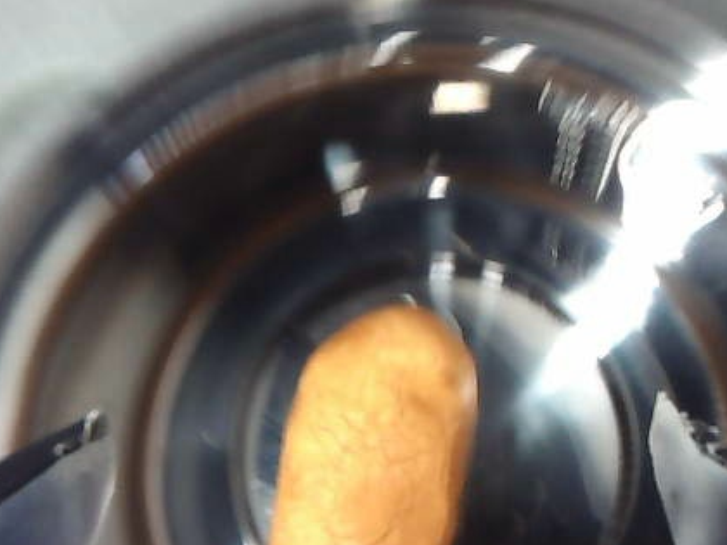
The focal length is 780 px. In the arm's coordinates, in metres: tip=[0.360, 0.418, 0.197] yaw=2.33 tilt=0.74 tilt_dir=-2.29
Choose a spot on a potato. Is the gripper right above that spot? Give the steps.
Potato: at (376, 466)
Where the gripper would land: (409, 484)
Gap right in the picture ≈ -0.008 m
Gap up in the picture ≈ 0.005 m
Picture right, in the arm's axes = (cos(yaw), sin(yaw)) = (cos(2.33), sin(2.33)) = (-0.688, 0.725)
Picture up, in the arm's axes = (-sin(yaw), cos(yaw)) = (-0.725, -0.688)
Move = gap right × picture right + gap up × picture up = -0.008 × (-0.688, 0.725) + 0.005 × (-0.725, -0.688) = (0.002, -0.009) m
Target = tip + move = (0.360, 0.418) + (0.002, -0.009) = (0.362, 0.409) m
Length of the move = √(0.002² + (-0.009)²) = 0.009 m
Lined up (within 0.02 m)? 0.009 < 0.02, so yes
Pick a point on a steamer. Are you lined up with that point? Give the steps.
Steamer: at (549, 478)
Where the gripper would land: (409, 484)
Gap right in the picture ≈ 0.045 m
Gap up in the picture ≈ 0.011 m
Picture right, in the arm's axes = (cos(yaw), sin(yaw)) = (cos(2.33), sin(2.33)) = (-0.688, 0.725)
Picture up, in the arm's axes = (-sin(yaw), cos(yaw)) = (-0.725, -0.688)
Move = gap right × picture right + gap up × picture up = 0.045 × (-0.688, 0.725) + 0.011 × (-0.725, -0.688) = (-0.039, 0.025) m
Target = tip + move = (0.360, 0.418) + (-0.039, 0.025) = (0.321, 0.443) m
Length of the move = √((-0.039)² + 0.025²) = 0.046 m
Lined up (within 0.02 m)? 0.046 ≥ 0.02, so no
